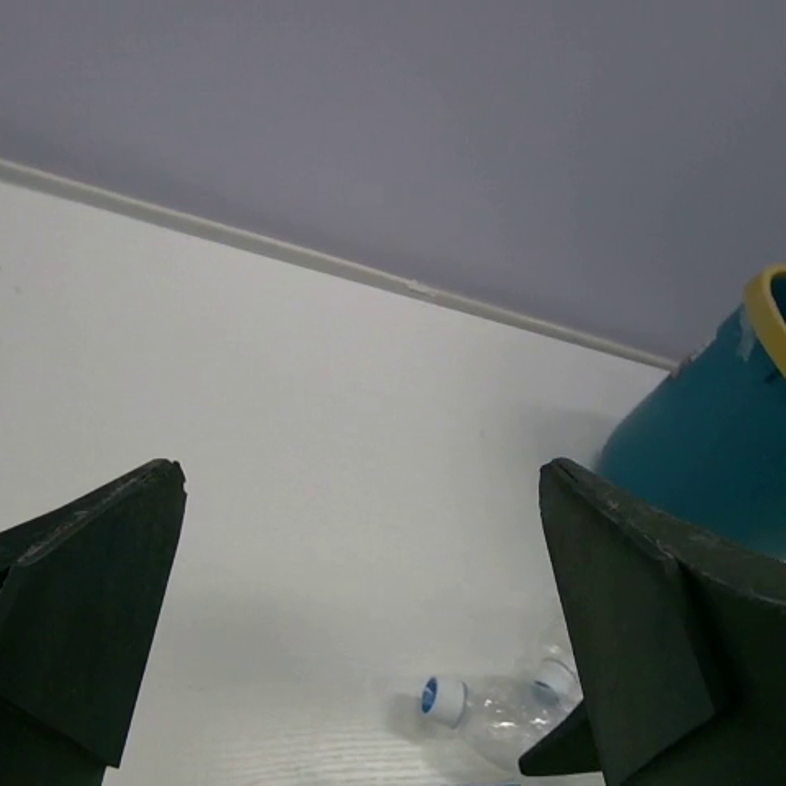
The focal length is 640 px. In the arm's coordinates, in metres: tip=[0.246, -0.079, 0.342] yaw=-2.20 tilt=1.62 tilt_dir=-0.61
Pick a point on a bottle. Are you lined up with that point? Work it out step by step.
Bottle: pixel (501, 716)
Spot straight below the gripper: (145, 774)
Error right in the picture ≈ 0.227 m
Error up in the picture ≈ 0.047 m
Picture right, in the arm's axes = (cos(yaw), sin(yaw)) = (cos(-2.20), sin(-2.20)) = (-0.589, -0.808)
Picture up, in the arm's axes = (-sin(yaw), cos(yaw)) = (0.808, -0.589)
Move = error right × picture right + error up × picture up = 0.227 × (-0.589, -0.808) + 0.047 × (0.808, -0.589) = (-0.096, -0.211) m
Target = tip + move = (0.246, -0.079) + (-0.096, -0.211) = (0.150, -0.290) m
Length of the move = √((-0.096)² + (-0.211)²) = 0.232 m
Lined up (within 0.02 m)? 0.232 ≥ 0.02, so no
